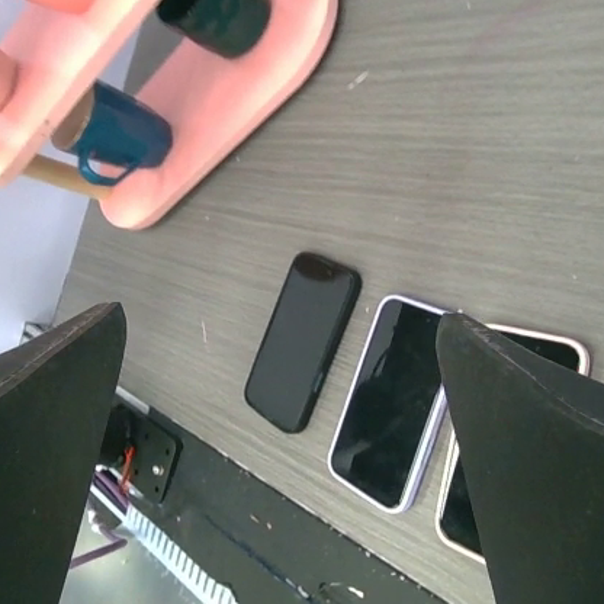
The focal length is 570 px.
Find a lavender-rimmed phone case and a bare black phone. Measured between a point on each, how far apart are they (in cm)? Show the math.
Lavender-rimmed phone case: pixel (391, 401), depth ≈ 42.4 cm
Bare black phone: pixel (304, 340), depth ≈ 49.2 cm
Difference in the image plane ≈ 7.2 cm
Depth difference = 49.2 - 42.4 = 6.8 cm
Distance = sqrt(difference in the image plane^2 + depth difference^2) = sqrt(7.2^2 + 6.8^2) = 9.9 cm
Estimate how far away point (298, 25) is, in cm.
55.2
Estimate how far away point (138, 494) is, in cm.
60.5
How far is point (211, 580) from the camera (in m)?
0.515
